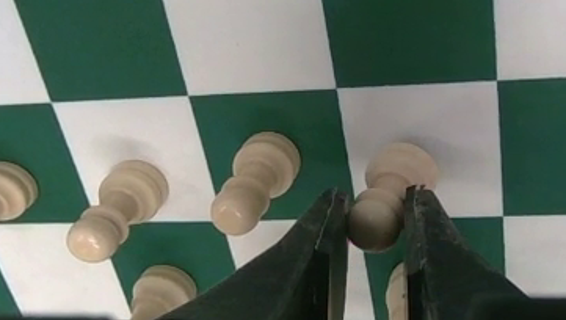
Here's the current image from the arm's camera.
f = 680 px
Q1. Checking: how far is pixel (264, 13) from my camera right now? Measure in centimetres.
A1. 15.3 cm

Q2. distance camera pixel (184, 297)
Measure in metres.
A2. 0.198 m

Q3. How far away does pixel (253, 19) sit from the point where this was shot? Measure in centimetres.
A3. 15.5 cm

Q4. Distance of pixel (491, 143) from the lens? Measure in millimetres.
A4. 154 mm

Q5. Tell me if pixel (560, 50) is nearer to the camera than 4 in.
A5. no

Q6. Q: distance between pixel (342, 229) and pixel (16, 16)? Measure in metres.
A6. 0.095 m

